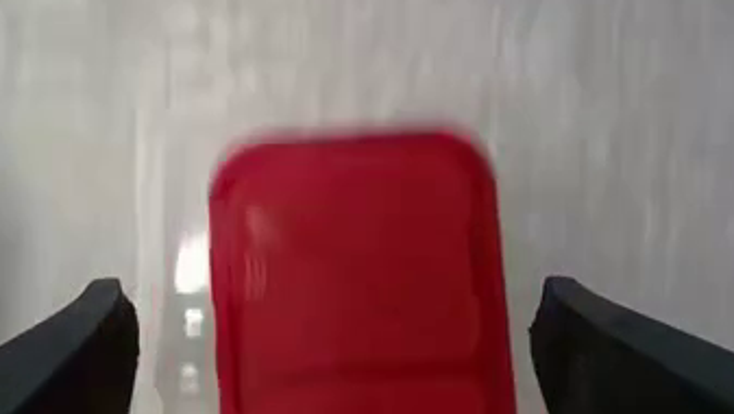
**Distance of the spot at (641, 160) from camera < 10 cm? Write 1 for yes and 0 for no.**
0

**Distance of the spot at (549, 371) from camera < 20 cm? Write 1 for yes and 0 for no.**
1

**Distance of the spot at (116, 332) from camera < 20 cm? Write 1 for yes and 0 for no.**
1

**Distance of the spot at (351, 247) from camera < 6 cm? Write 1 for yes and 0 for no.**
0

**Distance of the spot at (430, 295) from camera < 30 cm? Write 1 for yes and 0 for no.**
1

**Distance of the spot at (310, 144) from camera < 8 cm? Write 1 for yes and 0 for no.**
0

